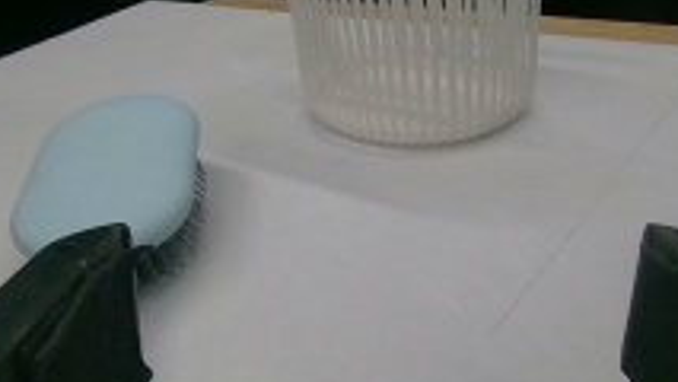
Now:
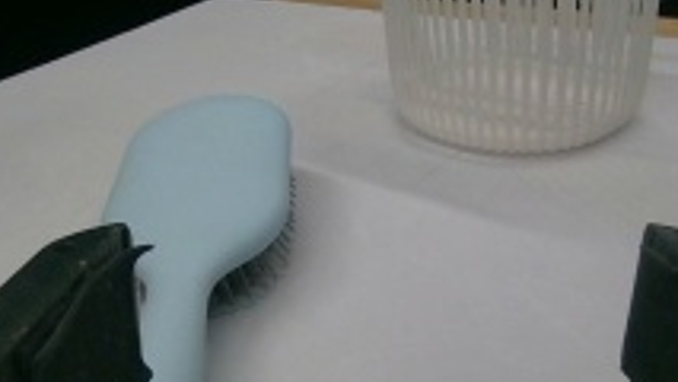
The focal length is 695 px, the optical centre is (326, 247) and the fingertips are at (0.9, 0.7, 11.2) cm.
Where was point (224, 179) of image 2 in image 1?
[130, 174]
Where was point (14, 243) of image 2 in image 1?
out of view
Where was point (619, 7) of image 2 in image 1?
[506, 8]
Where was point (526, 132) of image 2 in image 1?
[425, 125]
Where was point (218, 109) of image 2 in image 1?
[128, 109]
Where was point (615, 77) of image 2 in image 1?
[503, 73]
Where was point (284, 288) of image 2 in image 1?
[192, 276]
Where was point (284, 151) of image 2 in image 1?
[191, 147]
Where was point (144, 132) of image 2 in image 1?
[56, 132]
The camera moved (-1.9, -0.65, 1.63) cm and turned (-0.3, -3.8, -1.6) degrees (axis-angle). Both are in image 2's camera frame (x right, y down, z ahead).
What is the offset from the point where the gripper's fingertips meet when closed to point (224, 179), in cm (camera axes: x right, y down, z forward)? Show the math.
Same point in image 1: (130, 174)
Lens distortion: small
Corrected for the turn = (130, 174) rotated by (0.3, 3.8, 1.6) degrees = (181, 167)
Parallax in x = 181 - 224 = -43 px
Pixels from centre = 181 - 326 = -145 px
Depth = (focal length * move right - pixels from centre * move ahead) / parallax = (695 * (-1.9) - (-145) * 1.63) / (-43) = (-1320.5 - (-236.35)) / (-43) = -1084.15 / (-43) = 25.2 cm
Right of the camera = (x - centre x) * depth / focal length = (224 - 326) * 25.2 / 695 = -3.7 cm
Down from the camera = (y - centre y) * depth / focal length = (179 - 247) * 25.2 / 695 = -2.5 cm
From the fingertips = (right, down, depth) - fingertips = (-3.7, -2.5, 25.2) - (0.9, 0.7, 11.2) = (-4.6, -3.2, 14.0) cm
If I closed now, would that point be between the fingertips? no
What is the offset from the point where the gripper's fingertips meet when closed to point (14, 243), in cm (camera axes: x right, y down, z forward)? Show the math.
Same point in image 1: out of view, so can't triangulate
Estimated depth ≈ 31.6 cm
Right of the camera = (x - centre x) * depth / focal length = (14 - 326) * 31.6 / 695 = -14.2 cm
Down from the camera = (y - centre y) * depth / focal length = (243 - 247) * 31.6 / 695 = -0.2 cm
From the fingertips = (right, down, depth) - fingertips = (-14.2, -0.2, 31.6) - (0.9, 0.7, 11.2) = (-15.1, -0.9, 20.4) cm
If I closed now, would that point be between the fingertips? no
